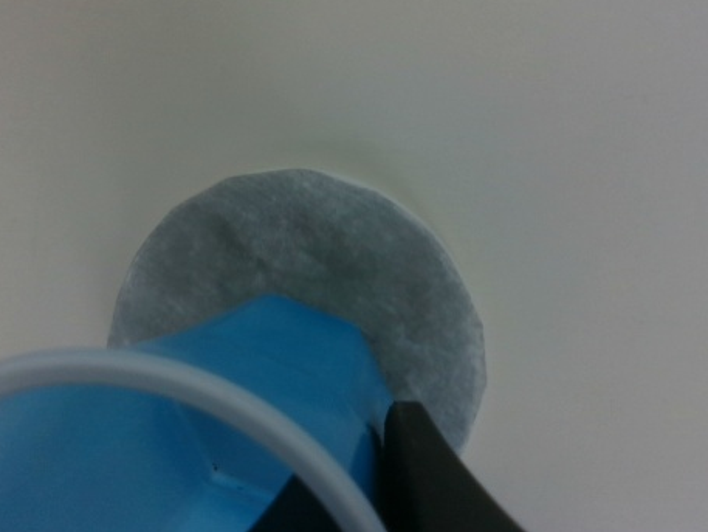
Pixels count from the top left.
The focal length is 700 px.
[request] What's the camera depth reading for point (48, 293)? Give it in cm. Just the number.
[reply] 16.9
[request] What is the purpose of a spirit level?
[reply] A spirit level is used to check whether a surface is perfectly horizontal or vertical.
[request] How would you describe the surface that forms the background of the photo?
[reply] It is a plain, smooth, off-white surface.
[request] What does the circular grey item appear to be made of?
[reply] It appears to be made of a thin, paper-like or felt-like material.
[request] Where along the depth axis is point (550, 421), counting from the camera? Give it in cm. Just the number.
[reply] 15.6
[request] Is point (468, 473) or point (185, 462) the nearer one?
[reply] point (468, 473)
[request] Can you tell how far the cup mat located at (323, 253) is from the camera? Give it in cm. Just the number.
[reply] 15.3
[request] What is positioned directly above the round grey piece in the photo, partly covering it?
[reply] A blue cup-like object with a pale rim partly covers the round grey piece.
